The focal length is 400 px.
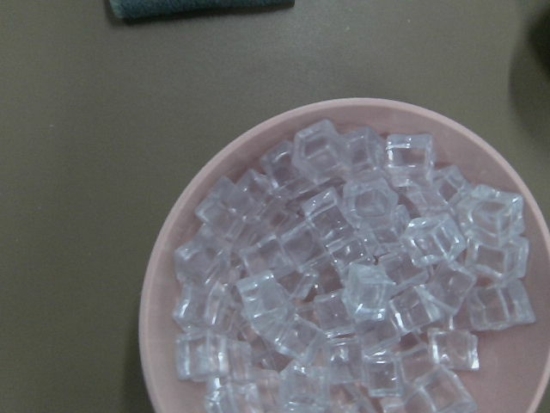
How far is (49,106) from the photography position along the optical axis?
0.257 metres

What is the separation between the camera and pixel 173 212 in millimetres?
170

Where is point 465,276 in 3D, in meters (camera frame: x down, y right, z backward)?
(0.039, 0.102, -0.215)

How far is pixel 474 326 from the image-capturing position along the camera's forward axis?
0.222 metres

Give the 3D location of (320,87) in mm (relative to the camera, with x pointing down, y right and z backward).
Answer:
(-83, 32, -280)

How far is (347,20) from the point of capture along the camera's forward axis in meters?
0.282

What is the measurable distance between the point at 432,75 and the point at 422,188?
119 millimetres

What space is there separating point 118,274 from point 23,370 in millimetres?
85

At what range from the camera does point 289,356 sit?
228 millimetres

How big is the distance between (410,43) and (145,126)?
0.646ft

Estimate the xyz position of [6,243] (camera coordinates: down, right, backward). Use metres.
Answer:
(0.025, -0.173, -0.254)

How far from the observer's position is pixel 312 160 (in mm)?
199

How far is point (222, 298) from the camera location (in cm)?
21.3

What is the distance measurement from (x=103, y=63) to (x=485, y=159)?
23.7cm

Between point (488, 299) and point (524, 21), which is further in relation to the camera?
point (524, 21)

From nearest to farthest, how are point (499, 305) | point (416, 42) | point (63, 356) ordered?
1. point (499, 305)
2. point (63, 356)
3. point (416, 42)

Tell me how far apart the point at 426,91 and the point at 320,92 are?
0.262 ft

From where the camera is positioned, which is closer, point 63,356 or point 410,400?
point 410,400

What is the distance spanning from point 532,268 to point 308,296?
11.9cm

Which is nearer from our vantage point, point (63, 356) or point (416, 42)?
point (63, 356)

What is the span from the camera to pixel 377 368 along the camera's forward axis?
0.758ft

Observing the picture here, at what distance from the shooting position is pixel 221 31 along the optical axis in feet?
0.888

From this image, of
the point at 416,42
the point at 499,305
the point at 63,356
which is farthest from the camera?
the point at 416,42
